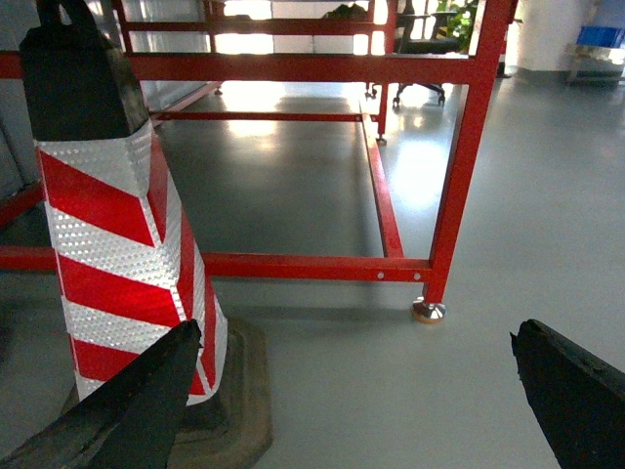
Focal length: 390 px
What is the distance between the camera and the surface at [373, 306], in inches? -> Approximately 37.6 in.
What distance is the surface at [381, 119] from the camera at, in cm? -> Approximately 198.2 cm.
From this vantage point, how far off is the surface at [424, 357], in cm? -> Approximately 81.9 cm.
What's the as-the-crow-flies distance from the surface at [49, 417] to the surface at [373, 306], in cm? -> Approximately 68.4 cm.
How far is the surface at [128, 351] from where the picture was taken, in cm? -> Approximately 54.5 cm.
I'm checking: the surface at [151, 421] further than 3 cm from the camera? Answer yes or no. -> Yes.
